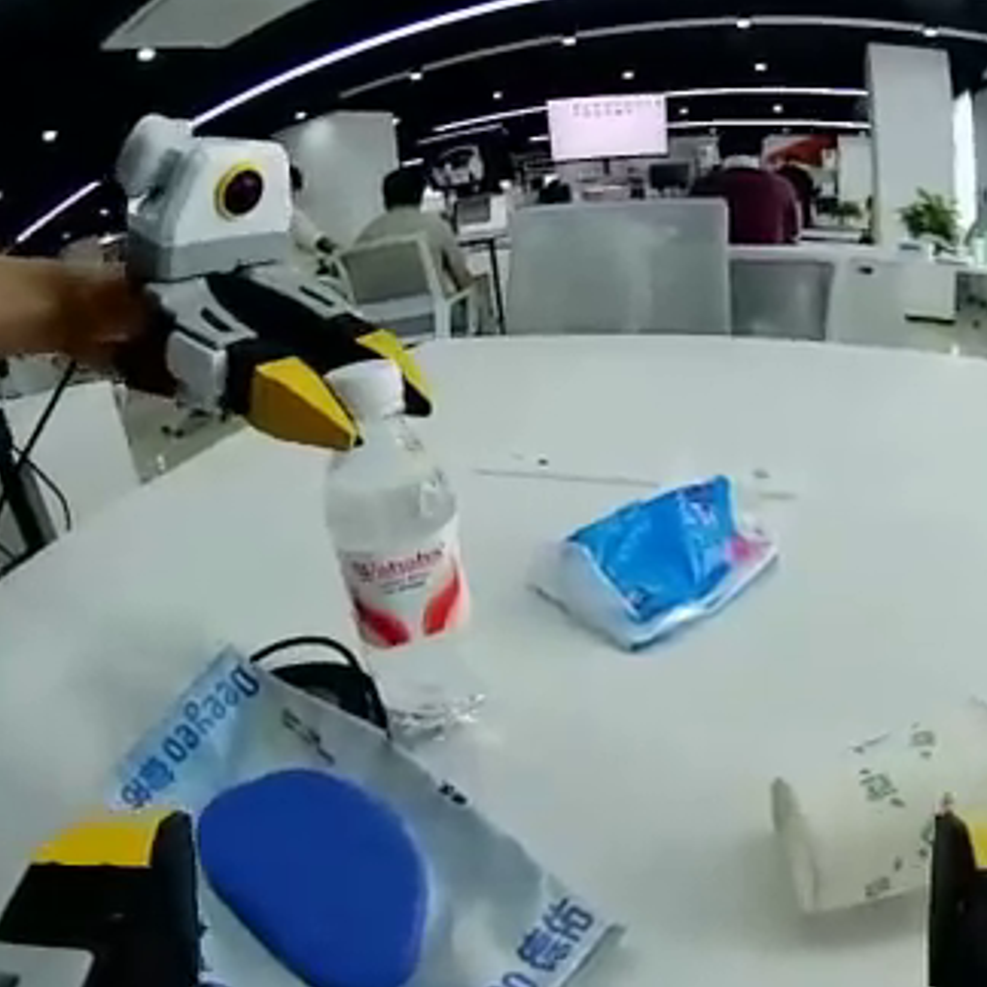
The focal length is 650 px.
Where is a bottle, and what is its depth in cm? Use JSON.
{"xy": [388, 495], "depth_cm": 23.6}
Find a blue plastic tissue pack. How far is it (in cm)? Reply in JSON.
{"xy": [671, 555], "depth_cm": 40.1}
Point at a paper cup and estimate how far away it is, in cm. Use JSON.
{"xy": [854, 820], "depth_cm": 18.1}
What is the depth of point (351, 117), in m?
4.87
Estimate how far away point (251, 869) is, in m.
0.22
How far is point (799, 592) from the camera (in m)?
0.39
